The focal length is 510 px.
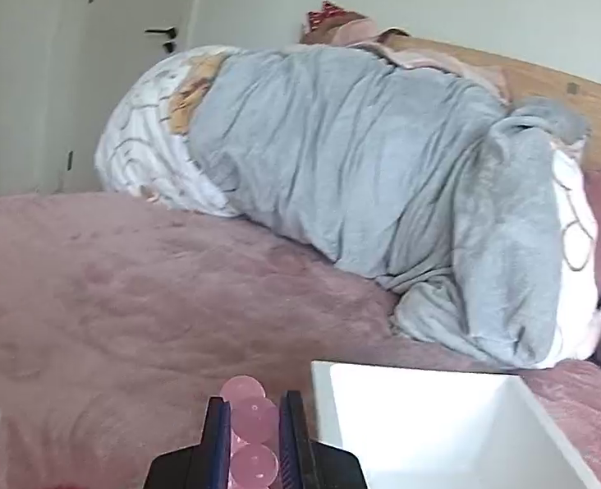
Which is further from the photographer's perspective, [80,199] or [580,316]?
[80,199]

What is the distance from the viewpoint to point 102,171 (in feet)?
3.568

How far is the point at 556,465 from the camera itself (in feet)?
0.954

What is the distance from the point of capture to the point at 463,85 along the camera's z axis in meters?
0.931

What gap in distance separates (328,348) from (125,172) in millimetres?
667

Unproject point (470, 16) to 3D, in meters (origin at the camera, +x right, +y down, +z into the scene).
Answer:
(0.505, -0.666, 1.314)

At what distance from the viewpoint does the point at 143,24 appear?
6.898 feet

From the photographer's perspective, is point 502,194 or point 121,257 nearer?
point 502,194

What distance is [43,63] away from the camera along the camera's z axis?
230.6 centimetres

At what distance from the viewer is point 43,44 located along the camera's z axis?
7.420 feet

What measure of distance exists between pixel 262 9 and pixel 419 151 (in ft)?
3.826

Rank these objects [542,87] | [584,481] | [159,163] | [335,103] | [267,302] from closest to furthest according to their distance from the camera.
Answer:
[584,481] → [267,302] → [335,103] → [159,163] → [542,87]

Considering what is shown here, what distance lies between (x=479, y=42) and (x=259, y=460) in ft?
4.777

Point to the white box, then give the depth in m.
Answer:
(463,472), 0.410 m

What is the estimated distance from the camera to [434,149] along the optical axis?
2.797 feet

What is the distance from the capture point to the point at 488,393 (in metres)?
0.394

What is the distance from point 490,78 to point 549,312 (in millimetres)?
737

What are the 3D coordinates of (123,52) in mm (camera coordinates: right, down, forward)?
(-829, -939, 2204)
